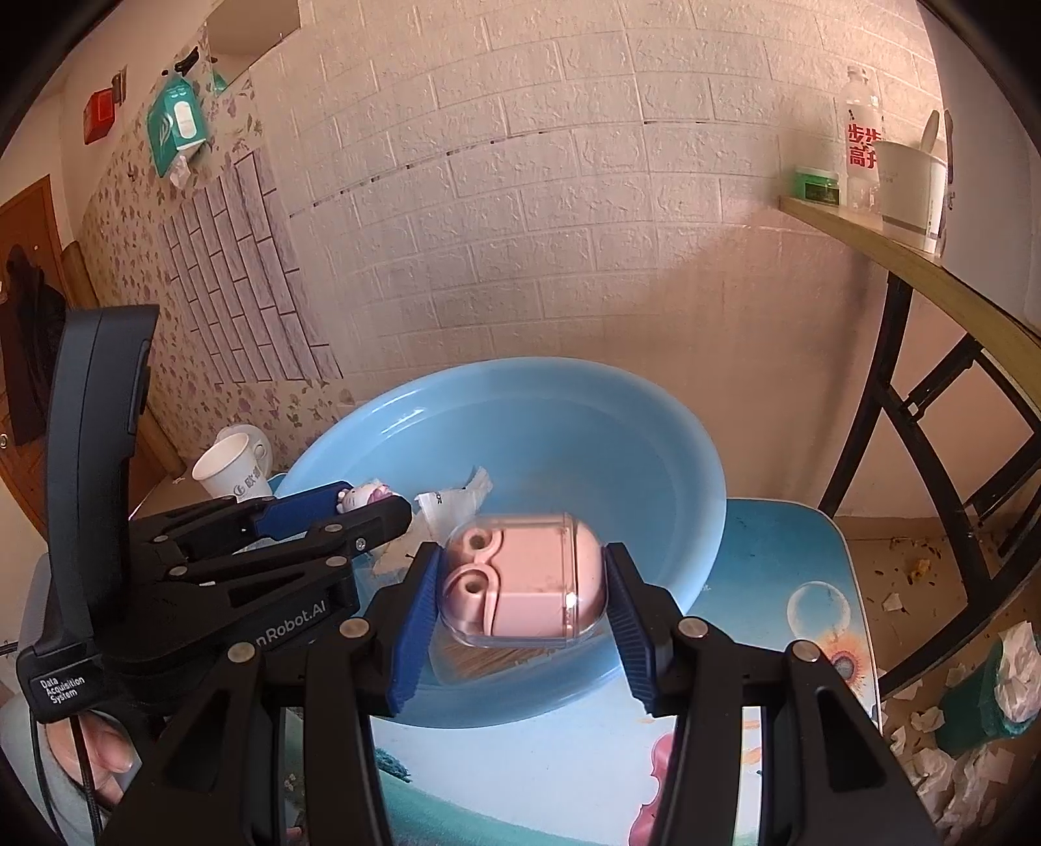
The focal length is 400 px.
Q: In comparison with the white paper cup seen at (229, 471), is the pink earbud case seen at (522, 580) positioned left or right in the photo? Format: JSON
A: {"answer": "right"}
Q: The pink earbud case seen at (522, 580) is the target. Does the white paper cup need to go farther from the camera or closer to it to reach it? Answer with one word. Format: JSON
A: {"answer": "closer"}
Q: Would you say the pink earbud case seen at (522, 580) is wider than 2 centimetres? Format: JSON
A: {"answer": true}
